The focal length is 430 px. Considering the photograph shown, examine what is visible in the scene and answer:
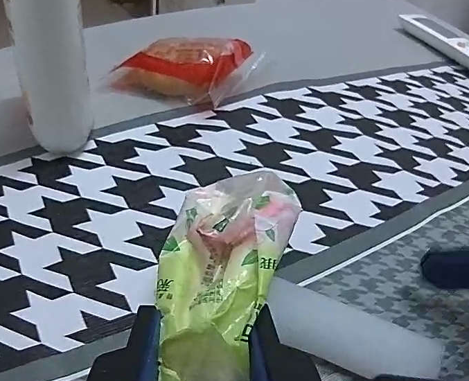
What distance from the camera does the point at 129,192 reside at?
19.5 centimetres

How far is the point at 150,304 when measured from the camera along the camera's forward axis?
0.153 meters

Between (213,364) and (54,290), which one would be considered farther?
(54,290)

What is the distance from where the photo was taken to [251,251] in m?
0.120

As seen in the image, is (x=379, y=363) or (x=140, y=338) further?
(x=379, y=363)

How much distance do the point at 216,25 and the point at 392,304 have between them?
0.281 m

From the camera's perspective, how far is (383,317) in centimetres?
15.7

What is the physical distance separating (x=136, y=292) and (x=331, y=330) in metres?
0.074

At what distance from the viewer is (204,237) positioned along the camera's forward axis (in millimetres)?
127

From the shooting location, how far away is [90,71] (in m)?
0.279

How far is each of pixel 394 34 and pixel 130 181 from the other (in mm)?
329

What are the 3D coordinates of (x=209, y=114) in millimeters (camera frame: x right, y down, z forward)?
(-14, -45, 248)

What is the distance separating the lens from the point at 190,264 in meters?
0.123

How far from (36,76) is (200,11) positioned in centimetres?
23.7

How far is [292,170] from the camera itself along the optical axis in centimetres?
21.7

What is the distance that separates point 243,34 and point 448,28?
23.1 cm

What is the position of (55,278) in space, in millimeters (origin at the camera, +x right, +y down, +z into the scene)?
(-71, 35, 156)

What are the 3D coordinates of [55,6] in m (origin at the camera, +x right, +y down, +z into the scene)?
(-0.075, -0.080, 0.160)

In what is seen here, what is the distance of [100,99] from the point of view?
0.252 m

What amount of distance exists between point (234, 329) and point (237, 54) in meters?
0.197

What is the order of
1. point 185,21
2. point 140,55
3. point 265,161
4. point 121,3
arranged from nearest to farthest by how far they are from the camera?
point 265,161
point 140,55
point 185,21
point 121,3

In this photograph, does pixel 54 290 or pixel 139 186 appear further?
pixel 139 186

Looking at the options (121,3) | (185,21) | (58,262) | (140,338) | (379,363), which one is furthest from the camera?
(121,3)
